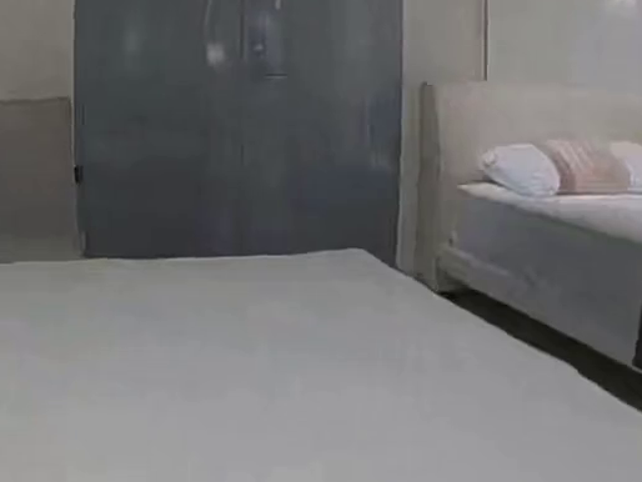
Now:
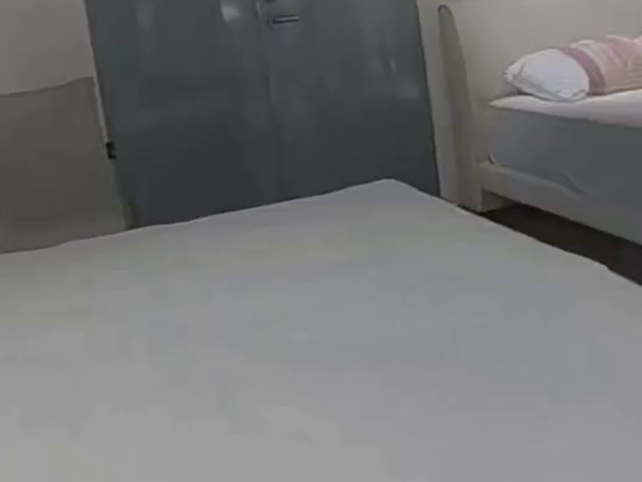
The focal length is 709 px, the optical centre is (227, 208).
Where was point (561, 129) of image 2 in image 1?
[526, 223]
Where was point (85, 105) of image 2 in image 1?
[58, 124]
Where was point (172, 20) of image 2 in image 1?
[158, 54]
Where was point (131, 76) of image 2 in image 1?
[108, 103]
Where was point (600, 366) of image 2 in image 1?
[574, 468]
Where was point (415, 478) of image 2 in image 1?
out of view
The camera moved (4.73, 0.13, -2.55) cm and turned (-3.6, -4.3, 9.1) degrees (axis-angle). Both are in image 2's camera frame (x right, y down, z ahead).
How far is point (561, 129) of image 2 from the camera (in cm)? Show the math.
In image 1: (526, 223)
Lens distortion: too large to triangulate
Depth ≈ 230.2 cm
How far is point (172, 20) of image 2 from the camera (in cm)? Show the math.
In image 1: (158, 54)
Lens distortion: small
Without the rotation = (158, 54) rotated by (3.6, 4.3, -9.1) degrees = (183, 17)
Disparity in x = 183 − 172 = 11 px
Pixels from centre = 183 − 227 = -44 px
Depth = (focal length × move right − pixels from centre × move ahead) / disparity = (709 × 4.73 − (-44) × (-2.55)) / 11 = (3353.57 − 112.2) / 11 = 3241.37 / 11 = 294.7 cm
